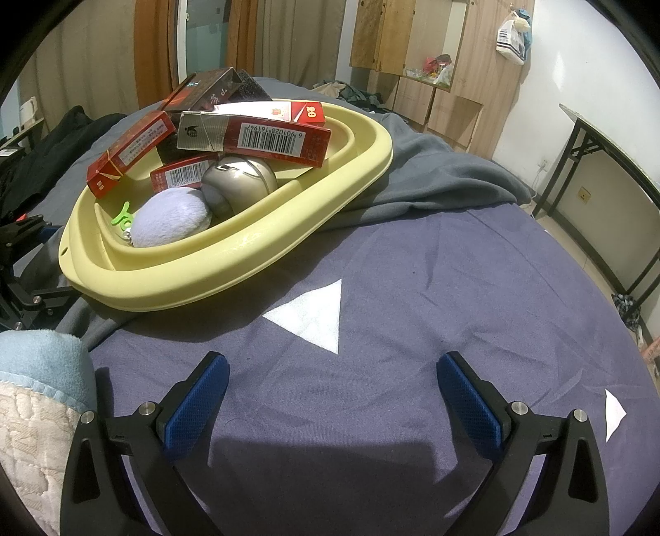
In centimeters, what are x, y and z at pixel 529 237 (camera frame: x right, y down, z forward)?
(17.8, -3.4, 18.3)

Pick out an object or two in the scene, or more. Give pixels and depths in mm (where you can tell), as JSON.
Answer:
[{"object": "pale yellow basin", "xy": [231, 264], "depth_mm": 94}, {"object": "folding table", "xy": [612, 149]}, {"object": "purple plush pouch", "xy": [169, 221], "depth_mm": 116}]

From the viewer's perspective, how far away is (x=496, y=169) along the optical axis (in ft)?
0.663

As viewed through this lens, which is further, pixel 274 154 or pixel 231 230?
pixel 274 154

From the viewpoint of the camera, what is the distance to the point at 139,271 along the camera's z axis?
0.086 metres

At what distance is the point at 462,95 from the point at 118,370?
1.572 m

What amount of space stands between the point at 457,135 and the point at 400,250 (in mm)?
1706

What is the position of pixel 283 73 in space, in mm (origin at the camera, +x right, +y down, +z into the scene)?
(-348, -1456, 1451)

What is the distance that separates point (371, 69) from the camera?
1685 mm

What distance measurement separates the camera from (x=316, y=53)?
1.446 meters

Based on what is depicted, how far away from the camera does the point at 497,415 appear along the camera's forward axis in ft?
0.212

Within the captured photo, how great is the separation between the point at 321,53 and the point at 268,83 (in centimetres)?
162.3

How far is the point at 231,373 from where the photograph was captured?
0.349 feet

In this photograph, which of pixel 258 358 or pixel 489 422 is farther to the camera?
pixel 258 358

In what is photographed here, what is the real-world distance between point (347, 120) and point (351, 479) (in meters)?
0.246

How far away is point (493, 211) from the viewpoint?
0.202 m

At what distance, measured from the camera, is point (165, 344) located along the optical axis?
0.109 meters

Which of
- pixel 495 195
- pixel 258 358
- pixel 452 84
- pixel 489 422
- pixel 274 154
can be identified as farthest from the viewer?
pixel 452 84
